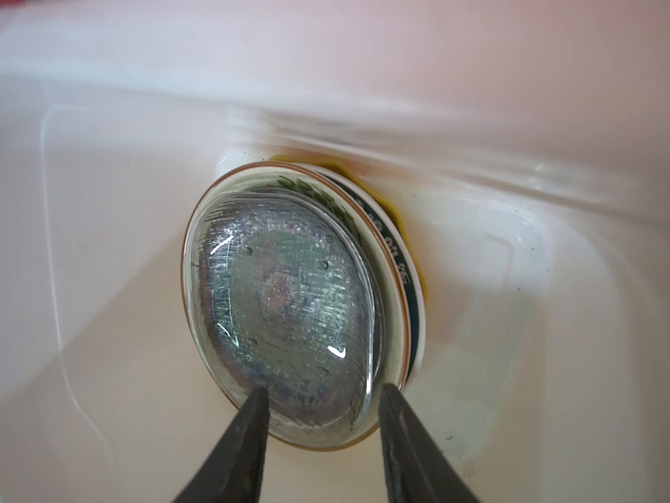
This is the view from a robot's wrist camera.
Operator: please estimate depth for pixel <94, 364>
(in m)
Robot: Approximately 0.213 m
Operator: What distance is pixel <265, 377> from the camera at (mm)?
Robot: Approximately 192 mm
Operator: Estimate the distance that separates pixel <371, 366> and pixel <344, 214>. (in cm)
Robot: Approximately 7.6 cm
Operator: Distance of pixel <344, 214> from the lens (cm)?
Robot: Approximately 13.9 cm
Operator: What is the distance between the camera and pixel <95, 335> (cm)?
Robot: Approximately 21.4 cm
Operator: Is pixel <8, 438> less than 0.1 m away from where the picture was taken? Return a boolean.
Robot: False
